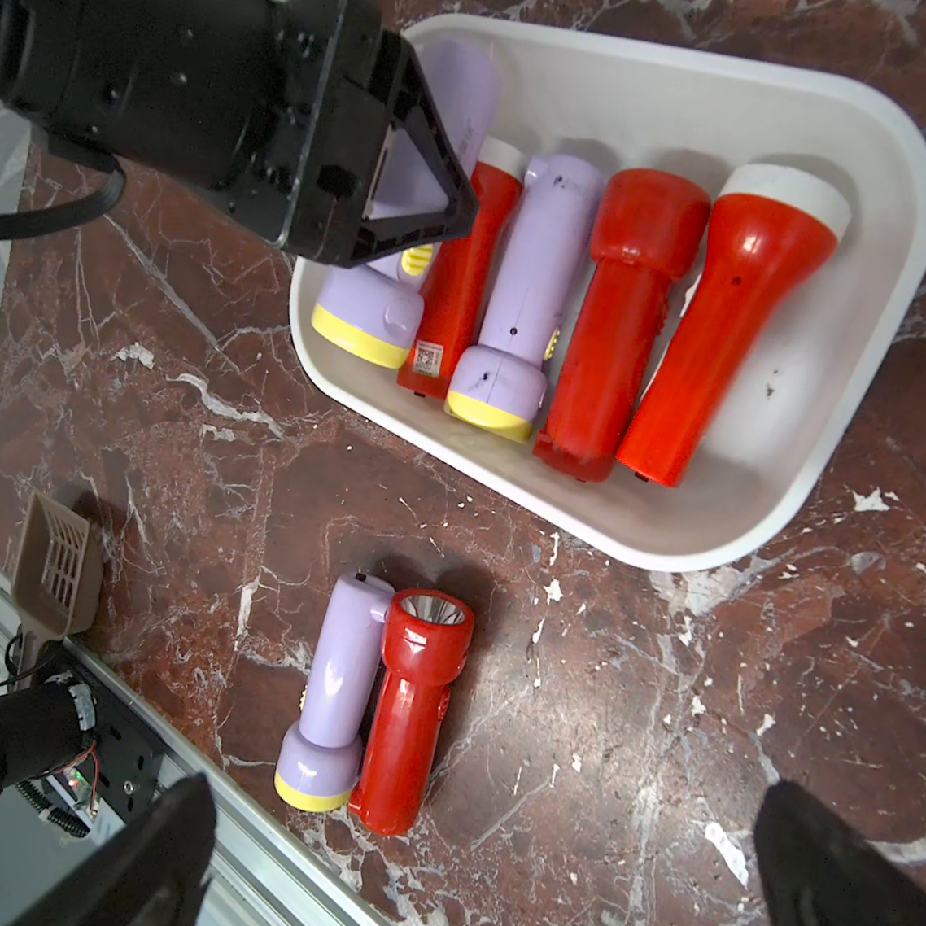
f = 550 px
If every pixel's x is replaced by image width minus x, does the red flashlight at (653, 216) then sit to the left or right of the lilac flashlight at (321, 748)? left
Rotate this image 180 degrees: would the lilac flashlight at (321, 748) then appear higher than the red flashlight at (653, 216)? yes
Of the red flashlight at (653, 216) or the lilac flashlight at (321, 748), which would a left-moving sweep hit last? the lilac flashlight
